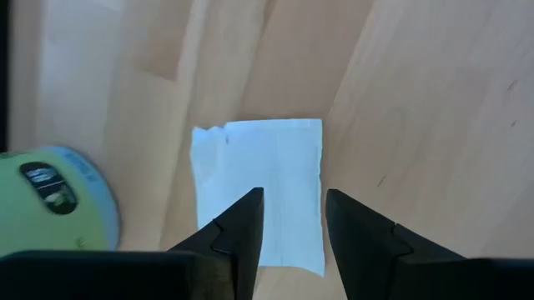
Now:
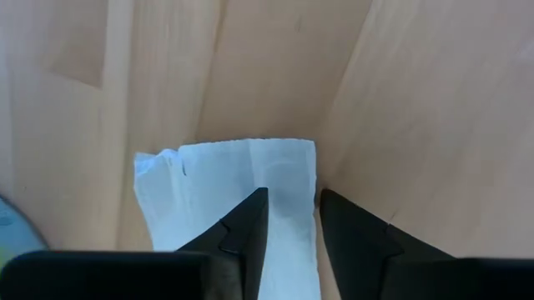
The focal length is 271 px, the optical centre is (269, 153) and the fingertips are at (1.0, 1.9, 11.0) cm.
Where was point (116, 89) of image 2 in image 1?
[185, 82]
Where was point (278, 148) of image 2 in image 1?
[295, 127]
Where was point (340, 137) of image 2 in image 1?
[341, 117]
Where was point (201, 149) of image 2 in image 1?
[240, 126]
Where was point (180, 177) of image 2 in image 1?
[223, 147]
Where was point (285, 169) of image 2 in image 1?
[300, 140]
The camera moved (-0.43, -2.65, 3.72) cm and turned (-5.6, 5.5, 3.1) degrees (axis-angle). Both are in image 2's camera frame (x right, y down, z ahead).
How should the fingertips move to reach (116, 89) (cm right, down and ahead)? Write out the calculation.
In image 1: (185, 82)
Lens distortion: small
Corrected for the turn = (185, 82) rotated by (5.6, -5.5, -3.1) degrees = (148, 55)
Parallax in y = 55 - 89 = -34 px
Pixels from centre = 55 - 153 = -98 px
Depth = (focal length * move down - pixels from centre * move ahead) / parallax = (271 * (-2.65) - (-98) * 3.72) / (-34) = (-718.15 - (-364.56)) / (-34) = -353.59 / (-34) = 10.4 cm
Right of the camera = (x - centre x) * depth / focal length = (116 - 269) * 10.4 / 271 = -5.9 cm
Down from the camera = (y - centre y) * depth / focal length = (89 - 153) * 10.4 / 271 = -2.5 cm
From the fingertips = (right, down, depth) - fingertips = (-5.9, -2.5, 10.4) - (1.0, 1.9, 11.0) = (-6.9, -4.4, -0.6) cm
If I closed now, would that point be between the fingertips? no
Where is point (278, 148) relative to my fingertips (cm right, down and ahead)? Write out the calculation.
In image 1: (295, 127)
Lens distortion: small
Corrected for the turn = (295, 127) rotated by (5.6, -5.5, -3.1) degrees = (267, 99)
Parallax in y = 99 - 148 = -49 px
Pixels from centre = 99 - 153 = -54 px
Depth = (focal length * move down - pixels from centre * move ahead) / parallax = (271 * (-2.65) - (-54) * 3.72) / (-49) = (-718.15 - (-200.88)) / (-49) = -517.27 / (-49) = 10.6 cm
Right of the camera = (x - centre x) * depth / focal length = (278 - 269) * 10.6 / 271 = 0.4 cm
Down from the camera = (y - centre y) * depth / focal length = (148 - 153) * 10.6 / 271 = -0.2 cm
From the fingertips = (right, down, depth) - fingertips = (0.4, -0.2, 10.6) - (1.0, 1.9, 11.0) = (-0.6, -2.1, -0.4) cm
If I closed now, would that point be between the fingertips? no
